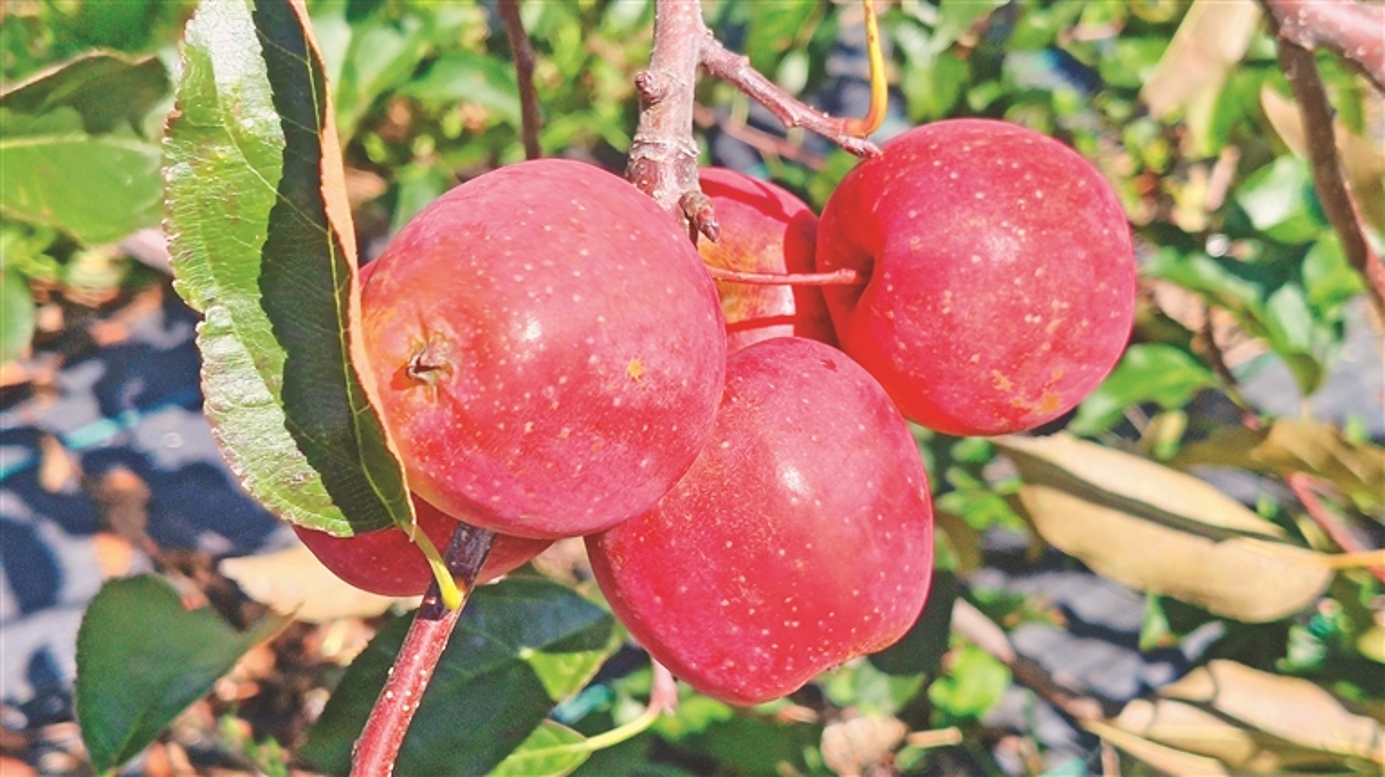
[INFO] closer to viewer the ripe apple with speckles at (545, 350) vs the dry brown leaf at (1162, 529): the ripe apple with speckles
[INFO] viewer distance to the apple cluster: 20.4 cm
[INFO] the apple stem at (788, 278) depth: 20.9 cm
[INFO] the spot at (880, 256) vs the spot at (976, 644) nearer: the spot at (880, 256)
